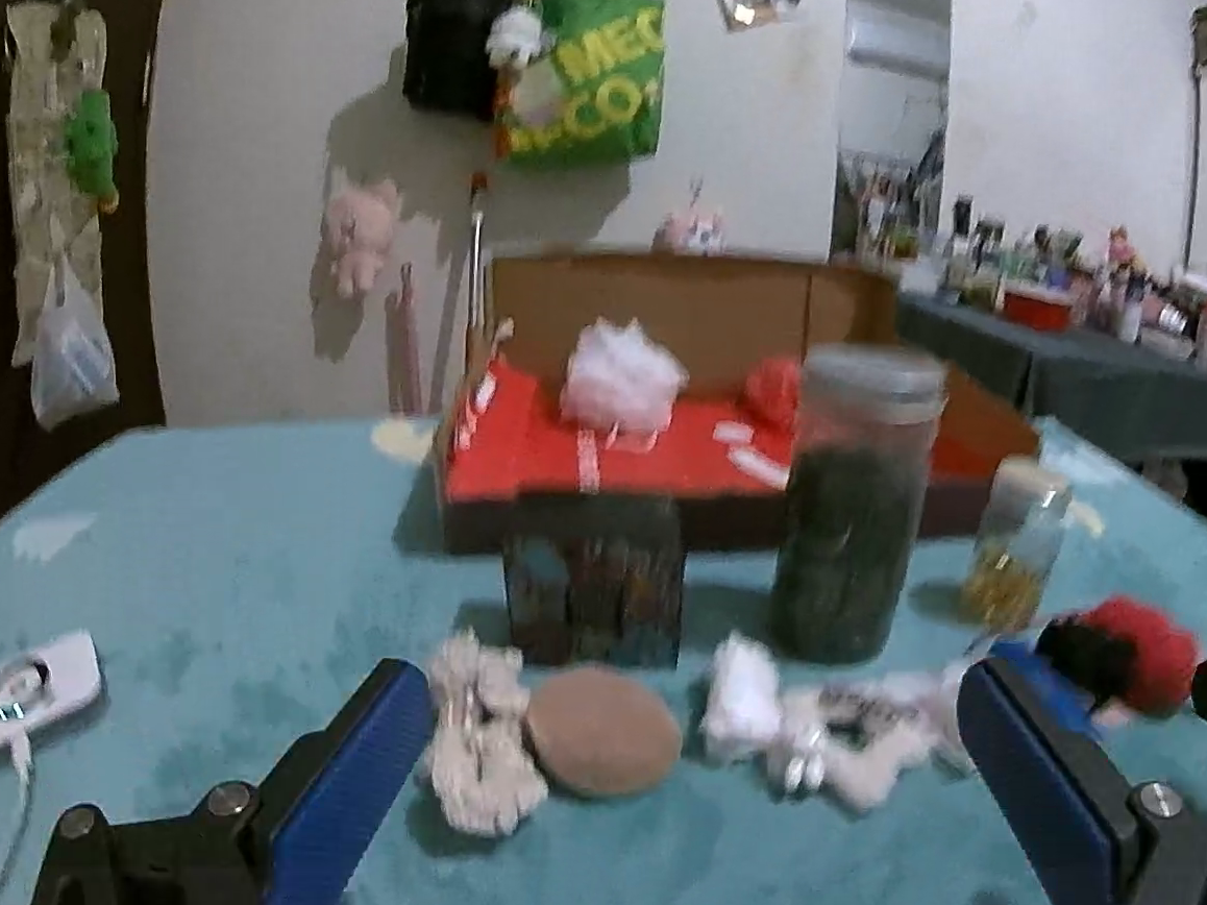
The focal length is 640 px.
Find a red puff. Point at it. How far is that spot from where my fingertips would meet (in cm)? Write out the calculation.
Where the fingertips would meet: pixel (691, 647), depth ≈ 13.1 cm
Red puff: pixel (774, 381), depth ≈ 52.3 cm
Ahead = object depth - fingertip depth = 52.3 - 13.1 = 39.2 cm
Right of the fingertips ≈ 6.8 cm
Down from the fingertips ≈ -11.7 cm
Distance = sqrt(ahead^2 + right^2 + down^2) = sqrt(39.2^2 + 6.8^2 + (-11.7)^2) = 41.5 cm
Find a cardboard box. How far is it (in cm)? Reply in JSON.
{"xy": [722, 314], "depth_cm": 54.8}
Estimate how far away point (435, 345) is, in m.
1.363
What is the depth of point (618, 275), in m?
0.519
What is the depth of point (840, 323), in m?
0.569
